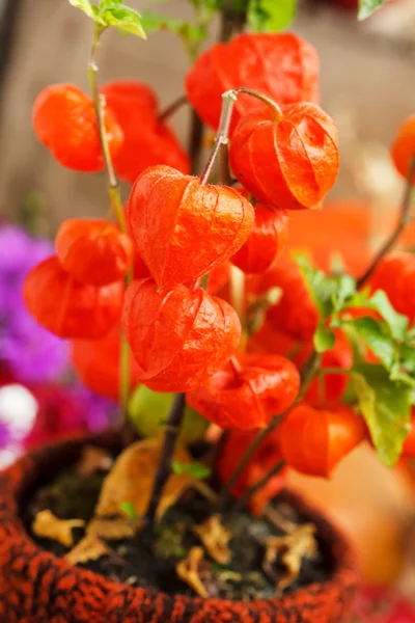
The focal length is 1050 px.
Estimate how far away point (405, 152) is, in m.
0.476
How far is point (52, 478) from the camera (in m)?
0.557
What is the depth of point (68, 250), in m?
0.434
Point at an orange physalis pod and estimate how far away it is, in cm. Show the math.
Position in the image: (185, 224)
Edges: (127, 211), (246, 238)
Apparent size = sqrt((246 - 127)^2 + (238 - 211)^2) = 122 px
Real size: about 4.3 cm
Depth = focal length * real size / apparent size = 1050 * 4.3 / 122 = 37.0 cm
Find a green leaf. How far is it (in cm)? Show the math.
Position in the image: (383, 409)
Edges: (370, 364), (395, 462)
Apparent size = sqrt((395 - 370)^2 + (462 - 364)^2) = 101 px
Real size: about 4.2 cm
Depth = focal length * real size / apparent size = 1050 * 4.2 / 101 = 43.7 cm
